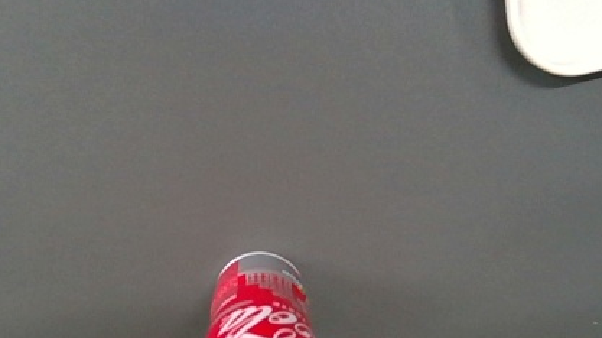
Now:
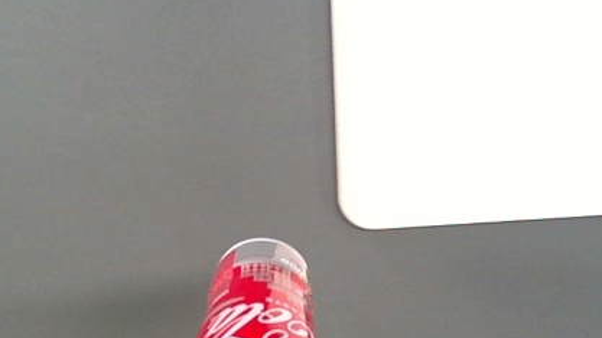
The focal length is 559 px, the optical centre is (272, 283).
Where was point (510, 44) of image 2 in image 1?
out of view
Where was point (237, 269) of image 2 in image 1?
moved
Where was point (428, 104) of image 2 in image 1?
out of view
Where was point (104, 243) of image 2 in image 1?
[49, 186]
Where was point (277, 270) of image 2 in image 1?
moved
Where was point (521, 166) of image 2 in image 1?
out of view
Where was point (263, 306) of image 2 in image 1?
moved
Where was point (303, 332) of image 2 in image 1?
moved
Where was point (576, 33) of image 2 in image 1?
out of view
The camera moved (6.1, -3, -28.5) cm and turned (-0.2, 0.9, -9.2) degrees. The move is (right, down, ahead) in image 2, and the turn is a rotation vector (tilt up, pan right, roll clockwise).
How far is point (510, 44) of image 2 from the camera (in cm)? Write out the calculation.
In image 1: out of view, so can't triangulate
Depth by eye ≈ 50.8 cm
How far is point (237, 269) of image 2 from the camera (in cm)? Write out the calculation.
In image 1: it moved, so can't triangulate
Depth by eye ≈ 25.0 cm
